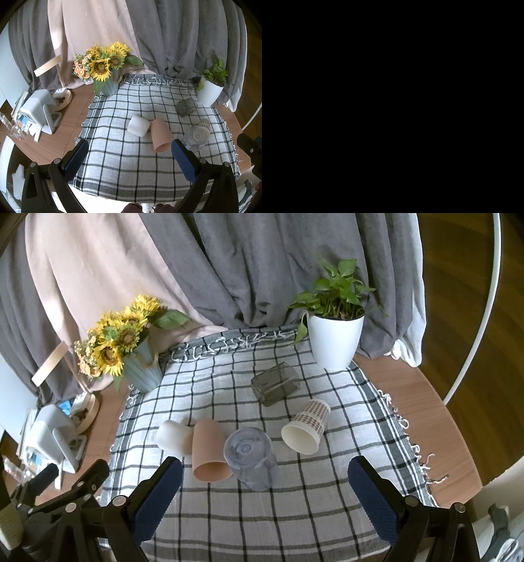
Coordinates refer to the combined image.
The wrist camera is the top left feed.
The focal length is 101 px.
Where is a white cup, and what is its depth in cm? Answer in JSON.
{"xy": [138, 125], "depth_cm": 32.7}
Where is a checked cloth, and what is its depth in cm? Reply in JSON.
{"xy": [131, 163], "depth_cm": 29.3}
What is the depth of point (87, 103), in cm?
51.7
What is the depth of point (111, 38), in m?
0.425
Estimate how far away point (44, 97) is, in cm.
31.4
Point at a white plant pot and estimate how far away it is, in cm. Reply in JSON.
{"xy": [208, 93], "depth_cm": 38.0}
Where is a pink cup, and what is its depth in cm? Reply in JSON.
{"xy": [161, 136], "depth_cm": 28.7}
